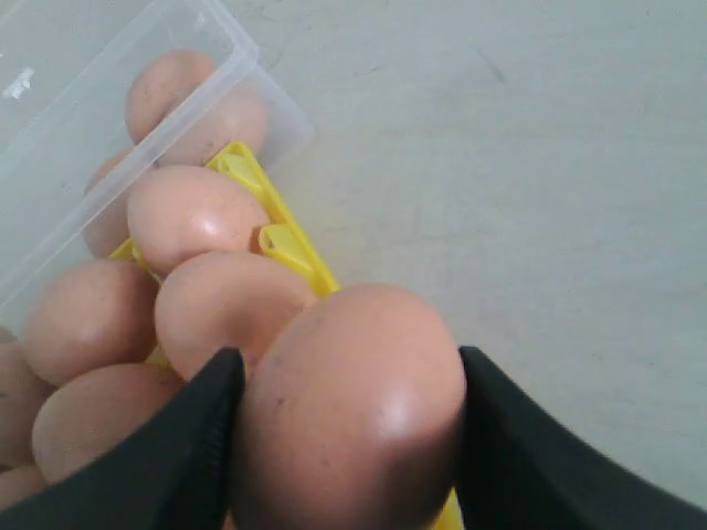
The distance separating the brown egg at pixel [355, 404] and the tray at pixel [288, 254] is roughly 91 mm.
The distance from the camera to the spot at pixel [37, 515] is 60 mm.
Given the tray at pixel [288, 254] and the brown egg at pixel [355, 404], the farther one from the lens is the tray.
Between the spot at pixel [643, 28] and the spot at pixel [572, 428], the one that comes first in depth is the spot at pixel [572, 428].
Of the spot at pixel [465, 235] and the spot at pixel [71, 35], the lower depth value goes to the spot at pixel [465, 235].
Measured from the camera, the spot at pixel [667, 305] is 148 mm away.
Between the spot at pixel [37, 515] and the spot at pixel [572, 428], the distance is 129 mm.
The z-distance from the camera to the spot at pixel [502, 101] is 209 mm.
